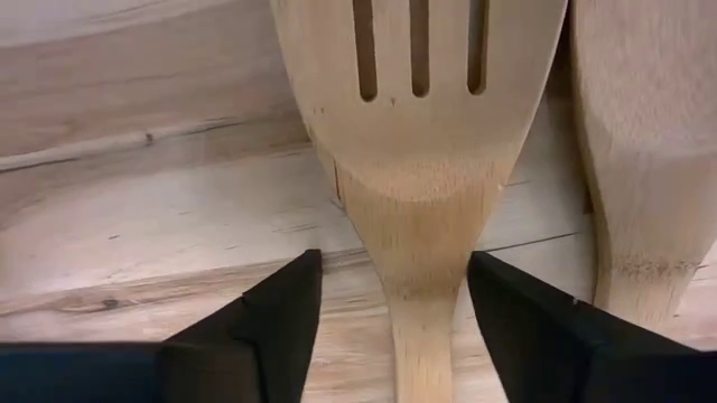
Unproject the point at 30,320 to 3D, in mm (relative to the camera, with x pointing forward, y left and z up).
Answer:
(116, 107, -38)

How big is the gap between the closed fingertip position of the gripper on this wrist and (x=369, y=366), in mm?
38

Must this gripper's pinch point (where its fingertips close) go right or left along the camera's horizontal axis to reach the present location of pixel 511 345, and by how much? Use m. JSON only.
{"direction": "right", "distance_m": 0.023}

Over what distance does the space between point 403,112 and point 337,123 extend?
0.01m

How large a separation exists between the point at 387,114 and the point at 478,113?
0.060ft

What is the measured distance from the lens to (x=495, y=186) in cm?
7.9

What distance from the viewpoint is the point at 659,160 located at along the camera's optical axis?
0.280 ft

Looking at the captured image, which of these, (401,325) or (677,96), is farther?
(401,325)

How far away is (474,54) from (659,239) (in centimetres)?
7.2

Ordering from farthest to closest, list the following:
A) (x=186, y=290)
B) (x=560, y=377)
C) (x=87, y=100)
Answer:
(x=186, y=290) → (x=87, y=100) → (x=560, y=377)

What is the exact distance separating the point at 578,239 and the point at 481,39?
0.06 metres

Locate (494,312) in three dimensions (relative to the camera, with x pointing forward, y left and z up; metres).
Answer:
(0.086, -0.032, -0.026)

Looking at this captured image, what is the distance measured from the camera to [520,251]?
99 mm

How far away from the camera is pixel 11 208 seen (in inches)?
3.83

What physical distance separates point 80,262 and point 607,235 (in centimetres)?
14.8

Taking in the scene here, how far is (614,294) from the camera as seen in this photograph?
0.339 ft

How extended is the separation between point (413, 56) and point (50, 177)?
0.314 ft

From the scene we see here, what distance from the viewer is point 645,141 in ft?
0.27

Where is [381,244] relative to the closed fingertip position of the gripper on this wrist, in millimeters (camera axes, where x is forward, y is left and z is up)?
(-21, 5, 9)

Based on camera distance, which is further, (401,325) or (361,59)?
(401,325)

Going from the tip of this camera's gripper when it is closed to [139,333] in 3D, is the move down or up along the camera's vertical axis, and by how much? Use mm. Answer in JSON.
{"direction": "down", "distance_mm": 23}

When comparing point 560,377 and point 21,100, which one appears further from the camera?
point 21,100

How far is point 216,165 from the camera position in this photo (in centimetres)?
9.0

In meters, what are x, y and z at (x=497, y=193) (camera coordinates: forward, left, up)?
(0.080, -0.030, 0.002)

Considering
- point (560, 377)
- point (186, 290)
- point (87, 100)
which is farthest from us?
point (186, 290)

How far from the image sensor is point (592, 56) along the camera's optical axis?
7.4 cm

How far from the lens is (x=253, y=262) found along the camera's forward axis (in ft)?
0.34
